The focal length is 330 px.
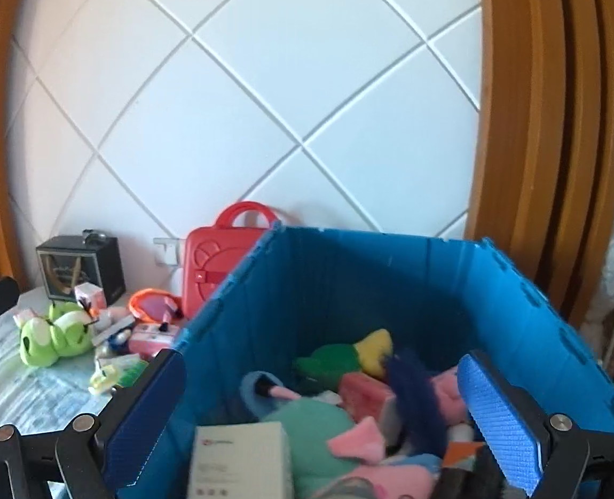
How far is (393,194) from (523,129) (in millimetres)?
370

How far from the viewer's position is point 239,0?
2.065ft

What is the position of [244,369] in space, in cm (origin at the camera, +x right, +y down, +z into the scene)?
(-7.4, 13.9, 36.2)

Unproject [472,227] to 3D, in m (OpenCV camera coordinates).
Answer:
(0.398, -0.053, 0.726)

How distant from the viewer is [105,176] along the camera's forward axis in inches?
30.44

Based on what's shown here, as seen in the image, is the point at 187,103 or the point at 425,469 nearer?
the point at 425,469

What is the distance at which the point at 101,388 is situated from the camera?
51.6 centimetres

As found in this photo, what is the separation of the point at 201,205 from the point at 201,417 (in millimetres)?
636

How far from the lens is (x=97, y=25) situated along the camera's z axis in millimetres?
586

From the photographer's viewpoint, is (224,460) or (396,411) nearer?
(224,460)

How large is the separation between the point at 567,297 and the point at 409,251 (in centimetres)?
62.8

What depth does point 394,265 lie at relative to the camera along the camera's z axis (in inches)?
23.08

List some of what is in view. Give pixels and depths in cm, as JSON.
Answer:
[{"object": "pink pig plush", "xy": [383, 478], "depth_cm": 21.7}, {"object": "white-and-green box", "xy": [244, 494], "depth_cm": 18.8}, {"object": "open crate", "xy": [383, 265], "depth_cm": 59.0}]

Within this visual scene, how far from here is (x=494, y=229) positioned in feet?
2.313

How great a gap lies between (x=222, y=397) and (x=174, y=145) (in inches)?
25.83

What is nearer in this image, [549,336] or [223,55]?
[549,336]

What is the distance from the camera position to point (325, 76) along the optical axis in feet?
2.308

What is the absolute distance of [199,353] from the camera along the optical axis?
0.269m
